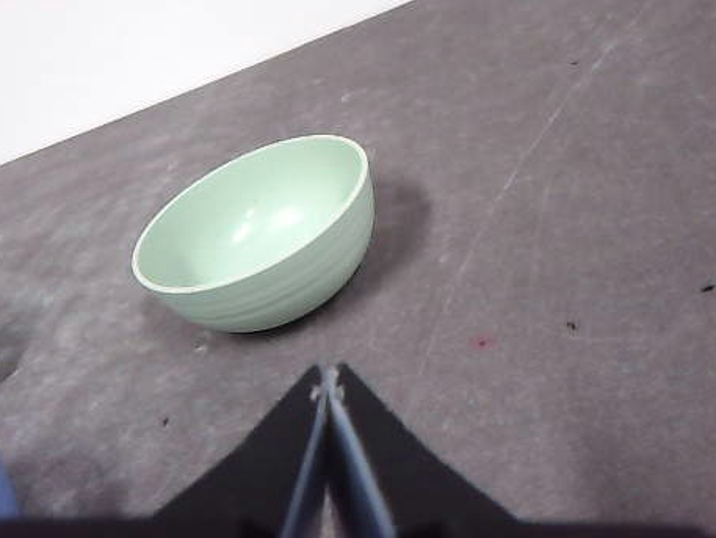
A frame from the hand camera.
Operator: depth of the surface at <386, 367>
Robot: That's 320mm.
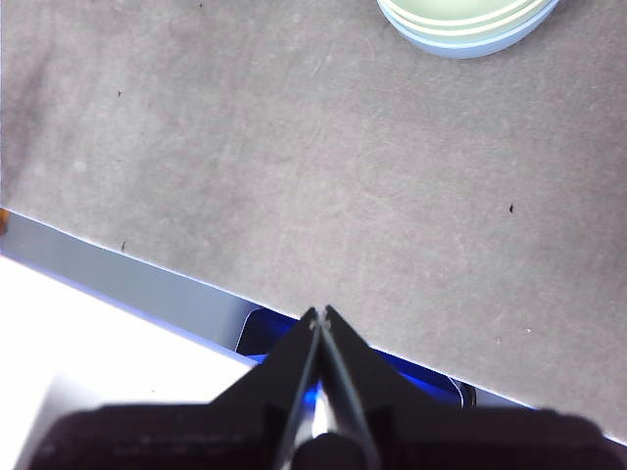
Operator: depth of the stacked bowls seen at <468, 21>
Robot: That's 287mm.
